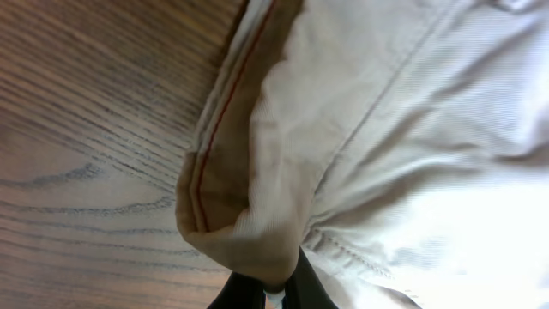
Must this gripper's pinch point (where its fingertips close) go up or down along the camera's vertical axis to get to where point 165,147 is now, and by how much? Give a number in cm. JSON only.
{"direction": "up", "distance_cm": 3.7}

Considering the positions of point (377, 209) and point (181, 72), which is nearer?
point (181, 72)

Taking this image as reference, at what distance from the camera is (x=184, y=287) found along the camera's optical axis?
0.454 feet

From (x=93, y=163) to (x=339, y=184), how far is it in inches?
3.88

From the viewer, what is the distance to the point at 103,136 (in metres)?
0.099

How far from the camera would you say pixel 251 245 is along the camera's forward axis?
86 mm

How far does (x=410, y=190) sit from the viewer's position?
5.05 inches

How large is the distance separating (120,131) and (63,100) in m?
0.019

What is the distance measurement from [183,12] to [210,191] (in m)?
0.064

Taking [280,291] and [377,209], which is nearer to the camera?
[280,291]

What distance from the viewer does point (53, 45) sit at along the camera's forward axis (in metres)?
0.085

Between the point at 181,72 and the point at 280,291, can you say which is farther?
the point at 181,72

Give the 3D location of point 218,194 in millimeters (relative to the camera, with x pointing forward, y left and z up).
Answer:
(112, 23, -16)

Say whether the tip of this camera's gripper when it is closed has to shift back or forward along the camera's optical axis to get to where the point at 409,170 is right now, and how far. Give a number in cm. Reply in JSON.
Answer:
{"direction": "forward", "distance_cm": 3.1}

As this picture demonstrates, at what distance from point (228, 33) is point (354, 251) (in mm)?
112

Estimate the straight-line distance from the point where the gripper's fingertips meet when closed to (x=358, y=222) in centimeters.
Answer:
5.4

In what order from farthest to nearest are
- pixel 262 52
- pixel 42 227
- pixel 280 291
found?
pixel 42 227, pixel 262 52, pixel 280 291

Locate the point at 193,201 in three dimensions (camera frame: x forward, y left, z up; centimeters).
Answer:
(11.0, 3.3, -1.8)

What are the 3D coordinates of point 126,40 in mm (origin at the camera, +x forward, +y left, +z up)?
(87, 47, 36)

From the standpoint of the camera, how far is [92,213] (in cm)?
11.3

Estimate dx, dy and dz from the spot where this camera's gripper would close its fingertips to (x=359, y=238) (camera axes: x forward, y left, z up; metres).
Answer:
(0.039, -0.042, -0.006)

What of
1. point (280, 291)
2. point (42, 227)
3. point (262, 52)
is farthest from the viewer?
point (42, 227)

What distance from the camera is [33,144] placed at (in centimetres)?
9.7

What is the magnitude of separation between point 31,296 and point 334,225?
14.4 centimetres

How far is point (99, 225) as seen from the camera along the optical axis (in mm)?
116

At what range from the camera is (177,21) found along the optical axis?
0.087m

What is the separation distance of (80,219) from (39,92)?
0.172 feet
